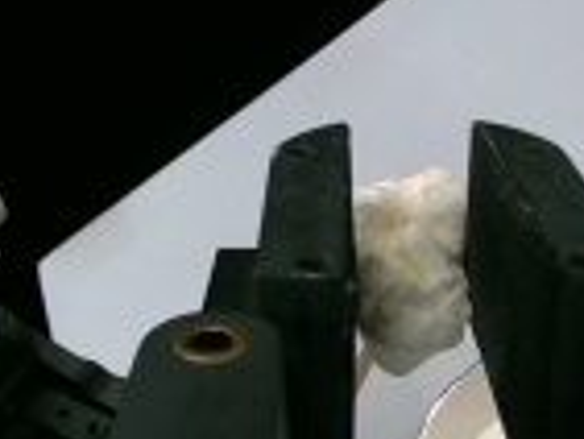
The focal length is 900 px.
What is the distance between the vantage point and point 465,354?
1.057 ft

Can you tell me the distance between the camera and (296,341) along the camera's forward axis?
74 millimetres

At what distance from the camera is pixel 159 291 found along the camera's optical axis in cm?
48.0

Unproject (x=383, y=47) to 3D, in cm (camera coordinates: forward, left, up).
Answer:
(53.8, -5.6, 10.4)

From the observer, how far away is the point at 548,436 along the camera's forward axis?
7.8 centimetres

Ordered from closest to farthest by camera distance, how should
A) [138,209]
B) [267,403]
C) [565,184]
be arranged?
[267,403] < [565,184] < [138,209]

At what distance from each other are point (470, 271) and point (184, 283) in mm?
385

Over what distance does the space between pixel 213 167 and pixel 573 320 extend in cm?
48.6

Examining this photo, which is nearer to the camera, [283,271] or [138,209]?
[283,271]

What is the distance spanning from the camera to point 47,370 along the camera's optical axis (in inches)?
9.95

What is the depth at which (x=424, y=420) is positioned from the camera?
287mm

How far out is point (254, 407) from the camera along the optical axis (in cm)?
6.1

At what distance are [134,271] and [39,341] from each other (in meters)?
0.258

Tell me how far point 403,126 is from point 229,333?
39.6 centimetres

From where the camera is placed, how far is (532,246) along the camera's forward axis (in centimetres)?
7.8

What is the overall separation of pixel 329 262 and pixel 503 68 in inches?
15.28

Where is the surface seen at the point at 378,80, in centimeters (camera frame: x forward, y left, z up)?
(50.8, -5.0, 7.9)

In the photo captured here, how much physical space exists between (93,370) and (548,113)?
235 mm

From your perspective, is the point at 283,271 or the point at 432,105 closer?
the point at 283,271

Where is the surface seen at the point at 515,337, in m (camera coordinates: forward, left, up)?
(0.082, -0.020, -0.011)

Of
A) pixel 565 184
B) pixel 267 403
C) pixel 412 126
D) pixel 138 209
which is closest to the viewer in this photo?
pixel 267 403

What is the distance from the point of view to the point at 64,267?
22.45 inches

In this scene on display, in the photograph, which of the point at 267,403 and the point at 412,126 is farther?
the point at 412,126
